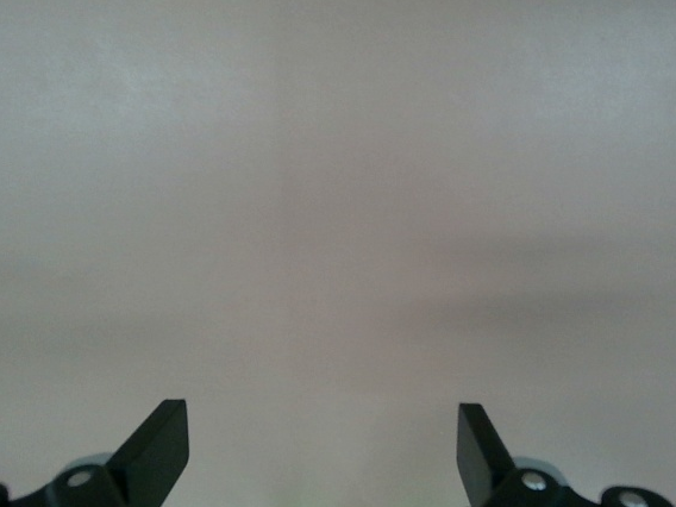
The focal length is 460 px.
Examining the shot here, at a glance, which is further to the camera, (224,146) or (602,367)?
(602,367)

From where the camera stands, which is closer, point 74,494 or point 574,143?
point 74,494

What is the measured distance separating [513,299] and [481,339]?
68mm

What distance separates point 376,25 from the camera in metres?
0.516

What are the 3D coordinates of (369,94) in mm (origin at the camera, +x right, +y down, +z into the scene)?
(37, -186, 533)

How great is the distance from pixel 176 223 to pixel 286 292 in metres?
0.158

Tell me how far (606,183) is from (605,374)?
0.258 m

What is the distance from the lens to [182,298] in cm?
59.1

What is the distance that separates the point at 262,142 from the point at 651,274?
1.715 ft

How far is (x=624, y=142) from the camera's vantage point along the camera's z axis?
0.542 meters

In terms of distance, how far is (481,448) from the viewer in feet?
0.389

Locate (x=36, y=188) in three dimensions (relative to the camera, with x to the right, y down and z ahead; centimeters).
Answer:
(-36.1, -7.8, 56.2)

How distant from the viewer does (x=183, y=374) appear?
0.614 metres

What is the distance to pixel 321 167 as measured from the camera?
552 millimetres

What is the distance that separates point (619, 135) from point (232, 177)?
18.59 inches

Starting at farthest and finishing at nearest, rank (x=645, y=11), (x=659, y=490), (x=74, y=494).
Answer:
1. (x=659, y=490)
2. (x=645, y=11)
3. (x=74, y=494)

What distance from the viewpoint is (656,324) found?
0.593 meters

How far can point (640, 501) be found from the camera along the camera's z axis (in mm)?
92

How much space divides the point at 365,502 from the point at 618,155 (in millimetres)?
575

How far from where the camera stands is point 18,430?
0.633 metres

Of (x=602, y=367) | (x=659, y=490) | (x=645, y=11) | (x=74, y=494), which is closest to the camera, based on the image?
(x=74, y=494)

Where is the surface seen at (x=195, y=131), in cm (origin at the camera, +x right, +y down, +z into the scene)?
(-16.7, -14.4, 54.5)
